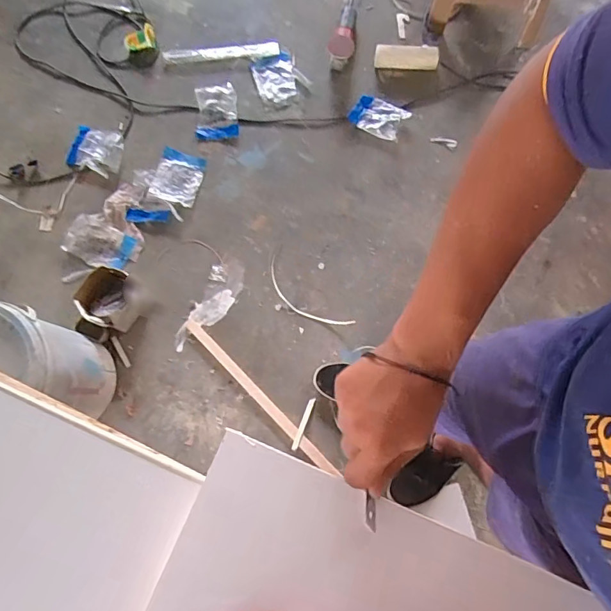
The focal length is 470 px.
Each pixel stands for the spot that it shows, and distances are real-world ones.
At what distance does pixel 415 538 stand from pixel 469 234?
0.253 metres

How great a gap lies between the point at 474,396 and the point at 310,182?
3.283ft

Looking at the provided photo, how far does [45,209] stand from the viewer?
4.820ft

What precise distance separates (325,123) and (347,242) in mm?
412

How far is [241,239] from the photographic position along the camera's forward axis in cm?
139.3

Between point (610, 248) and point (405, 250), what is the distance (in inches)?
21.92

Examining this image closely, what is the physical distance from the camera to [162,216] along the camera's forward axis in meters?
1.434

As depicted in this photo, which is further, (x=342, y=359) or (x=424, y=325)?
(x=342, y=359)

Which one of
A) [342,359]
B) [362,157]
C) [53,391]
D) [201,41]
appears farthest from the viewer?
[201,41]

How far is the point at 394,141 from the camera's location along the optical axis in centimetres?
147.2

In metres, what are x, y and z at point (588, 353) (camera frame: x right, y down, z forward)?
(0.237, 0.040, 0.392)

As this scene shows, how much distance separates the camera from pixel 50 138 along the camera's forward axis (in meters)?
1.541

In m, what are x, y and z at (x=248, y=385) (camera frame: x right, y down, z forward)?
(-0.157, 0.220, 1.291)

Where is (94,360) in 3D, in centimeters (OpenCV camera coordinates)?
(-54.3, 14.1, 120.3)

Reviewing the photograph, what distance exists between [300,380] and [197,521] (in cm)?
87.4

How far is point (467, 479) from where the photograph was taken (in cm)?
117.6

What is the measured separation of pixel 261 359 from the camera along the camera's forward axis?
1.312 meters

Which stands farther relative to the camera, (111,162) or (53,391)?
(111,162)

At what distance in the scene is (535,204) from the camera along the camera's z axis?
1.093ft

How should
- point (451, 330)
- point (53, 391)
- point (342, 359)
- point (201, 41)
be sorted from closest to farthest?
point (451, 330) → point (53, 391) → point (342, 359) → point (201, 41)

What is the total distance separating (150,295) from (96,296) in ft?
0.468

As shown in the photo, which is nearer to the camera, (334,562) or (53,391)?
(334,562)

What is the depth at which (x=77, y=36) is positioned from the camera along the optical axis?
5.427 feet
